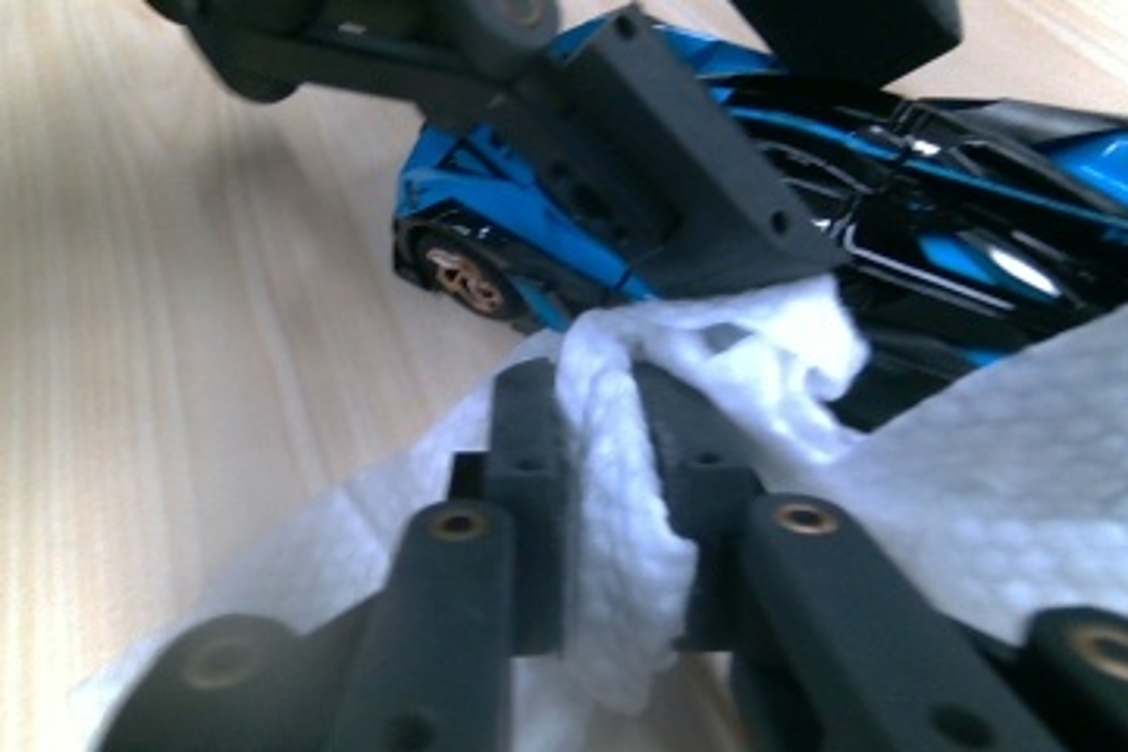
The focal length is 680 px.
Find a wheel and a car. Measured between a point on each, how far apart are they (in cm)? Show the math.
Wheel: at (452, 264), depth ≈ 12.5 cm
Car: at (1001, 208), depth ≈ 9.0 cm
Offset across the image ≈ 7.7 cm
Depth offset = 12.5 − 9.0 = 3.5 cm
Distance = √(offset across the image² + depth offset²) = √(7.7² + 3.5²) = 8.5 cm
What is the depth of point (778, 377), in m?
0.076
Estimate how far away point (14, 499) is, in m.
0.132
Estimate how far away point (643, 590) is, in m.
0.066
